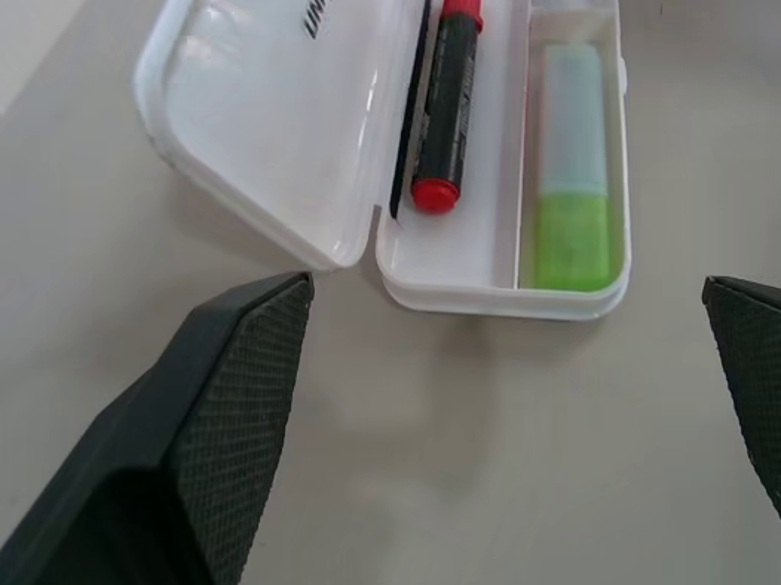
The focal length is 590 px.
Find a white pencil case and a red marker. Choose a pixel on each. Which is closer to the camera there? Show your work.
White pencil case: pixel (501, 291), depth ~ 20.0 cm
Red marker: pixel (446, 88), depth ~ 23.5 cm
Comparison: 20.0 < 23.5
Closer to the camera: white pencil case
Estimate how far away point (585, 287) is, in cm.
20.6
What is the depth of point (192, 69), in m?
0.145
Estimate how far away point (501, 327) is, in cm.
22.0
